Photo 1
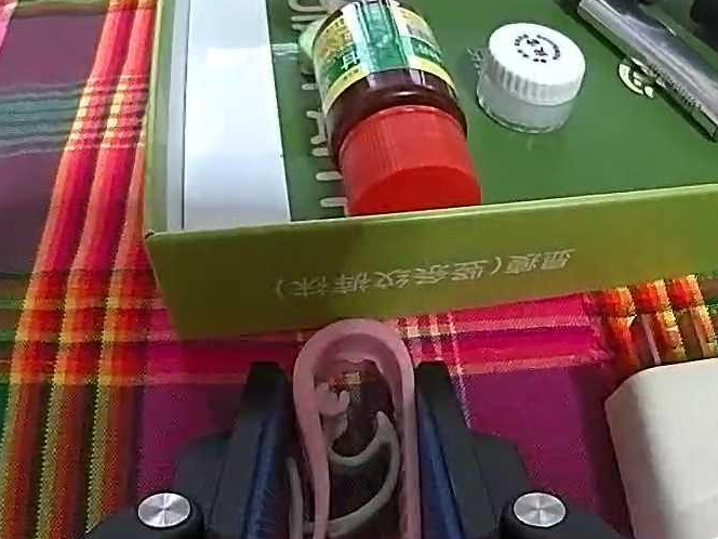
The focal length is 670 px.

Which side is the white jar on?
right
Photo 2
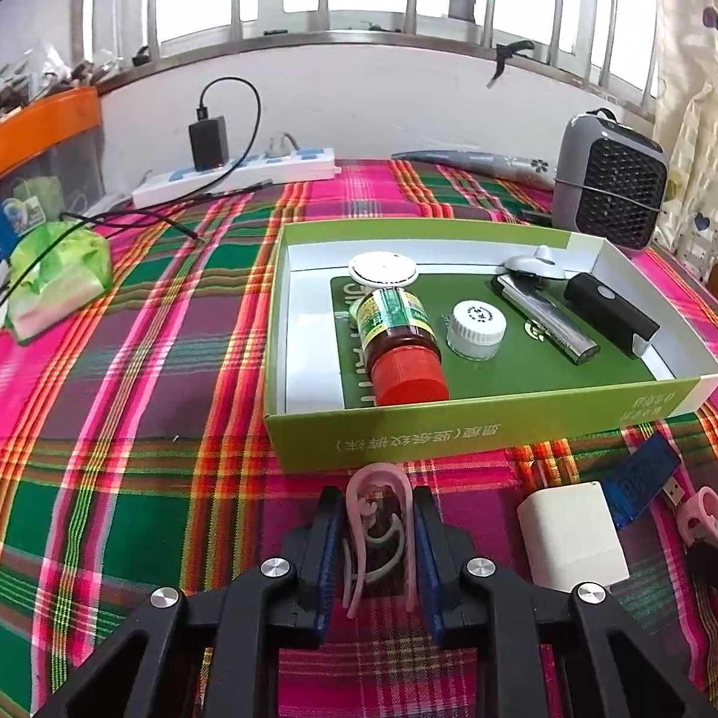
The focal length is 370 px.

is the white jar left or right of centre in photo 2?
right
